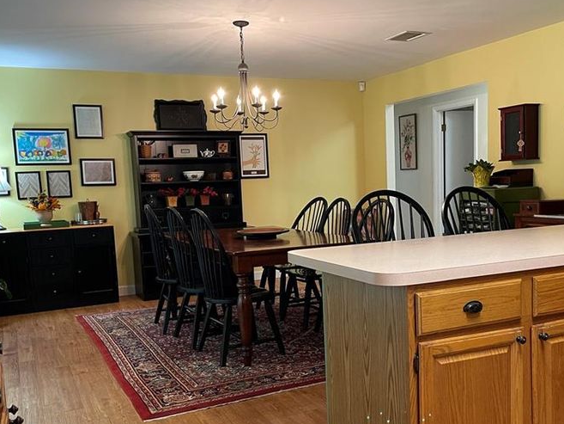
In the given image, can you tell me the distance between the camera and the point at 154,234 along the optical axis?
4.89m

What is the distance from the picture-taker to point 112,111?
644cm

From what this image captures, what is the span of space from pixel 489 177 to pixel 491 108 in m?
0.74

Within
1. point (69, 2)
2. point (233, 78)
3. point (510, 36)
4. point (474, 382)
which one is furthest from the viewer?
point (233, 78)

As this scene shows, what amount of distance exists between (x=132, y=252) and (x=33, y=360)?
2455mm

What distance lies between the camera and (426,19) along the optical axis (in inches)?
180

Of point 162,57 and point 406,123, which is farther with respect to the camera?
point 406,123

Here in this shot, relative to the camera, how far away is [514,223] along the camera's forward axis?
463 cm

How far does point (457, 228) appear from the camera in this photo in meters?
4.29

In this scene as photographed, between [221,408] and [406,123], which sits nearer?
[221,408]

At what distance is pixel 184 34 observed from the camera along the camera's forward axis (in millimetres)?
4842

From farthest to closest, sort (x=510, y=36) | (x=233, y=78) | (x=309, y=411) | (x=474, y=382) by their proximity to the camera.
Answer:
1. (x=233, y=78)
2. (x=510, y=36)
3. (x=309, y=411)
4. (x=474, y=382)

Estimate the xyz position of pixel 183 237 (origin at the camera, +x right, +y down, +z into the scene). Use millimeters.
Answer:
(-667, 178, 4214)

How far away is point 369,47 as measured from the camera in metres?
5.52

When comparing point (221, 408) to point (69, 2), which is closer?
point (221, 408)

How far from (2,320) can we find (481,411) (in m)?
4.80

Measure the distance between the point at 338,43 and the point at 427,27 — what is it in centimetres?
80

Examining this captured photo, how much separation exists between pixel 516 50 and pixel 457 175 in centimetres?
223

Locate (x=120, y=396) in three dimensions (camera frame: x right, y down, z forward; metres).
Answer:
(-0.87, 1.00, 3.33)

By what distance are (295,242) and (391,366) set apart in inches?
85.4

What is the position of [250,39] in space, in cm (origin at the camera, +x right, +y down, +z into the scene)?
(-25, -139, 510)

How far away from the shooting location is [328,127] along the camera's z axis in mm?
7420

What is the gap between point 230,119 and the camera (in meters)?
6.81
